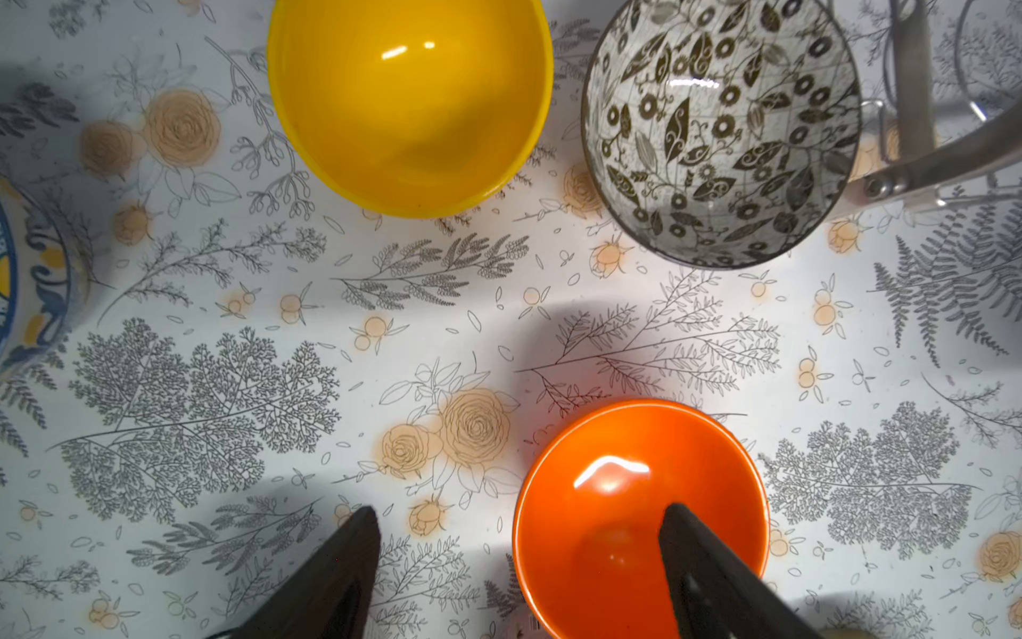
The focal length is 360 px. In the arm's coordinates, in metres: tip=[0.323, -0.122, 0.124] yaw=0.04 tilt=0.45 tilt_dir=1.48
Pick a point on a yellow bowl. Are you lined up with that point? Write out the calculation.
Yellow bowl: at (408, 99)
Where the gripper would land: (504, 406)
Error right in the picture ≈ -0.049 m
Error up in the picture ≈ 0.152 m
Picture right, in the arm's axes = (cos(yaw), sin(yaw)) = (cos(0.04), sin(0.04)) = (0.999, 0.040)
Picture up, in the arm's axes = (-sin(yaw), cos(yaw)) = (-0.040, 0.999)
Move = error right × picture right + error up × picture up = -0.049 × (0.999, 0.040) + 0.152 × (-0.040, 0.999) = (-0.055, 0.150) m
Goal = tip + move = (0.323, -0.122) + (-0.055, 0.150) = (0.268, 0.028) m
Length of the move = √((-0.055)² + 0.150²) = 0.160 m
Lined up (within 0.02 m)? 0.160 ≥ 0.02, so no
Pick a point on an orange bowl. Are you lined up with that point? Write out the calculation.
Orange bowl: at (602, 469)
Where the gripper would land: (504, 406)
Error right in the picture ≈ 0.056 m
Error up in the picture ≈ -0.034 m
Picture right, in the arm's axes = (cos(yaw), sin(yaw)) = (cos(0.04), sin(0.04)) = (0.999, 0.040)
Picture up, in the arm's axes = (-sin(yaw), cos(yaw)) = (-0.040, 0.999)
Move = error right × picture right + error up × picture up = 0.056 × (0.999, 0.040) + (-0.034) × (-0.040, 0.999) = (0.057, -0.032) m
Goal = tip + move = (0.323, -0.122) + (0.057, -0.032) = (0.380, -0.154) m
Length of the move = √(0.057² + (-0.032)²) = 0.065 m
Lined up (within 0.02 m)? 0.065 ≥ 0.02, so no
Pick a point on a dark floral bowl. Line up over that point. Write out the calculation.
Dark floral bowl: at (719, 126)
Where the gripper would land: (504, 406)
Error right in the picture ≈ 0.115 m
Error up in the picture ≈ 0.143 m
Picture right, in the arm's axes = (cos(yaw), sin(yaw)) = (cos(0.04), sin(0.04)) = (0.999, 0.040)
Picture up, in the arm's axes = (-sin(yaw), cos(yaw)) = (-0.040, 0.999)
Move = error right × picture right + error up × picture up = 0.115 × (0.999, 0.040) + 0.143 × (-0.040, 0.999) = (0.109, 0.147) m
Goal = tip + move = (0.323, -0.122) + (0.109, 0.147) = (0.432, 0.025) m
Length of the move = √(0.109² + 0.147²) = 0.183 m
Lined up before the move (within 0.02 m)? 0.183 ≥ 0.02, so no
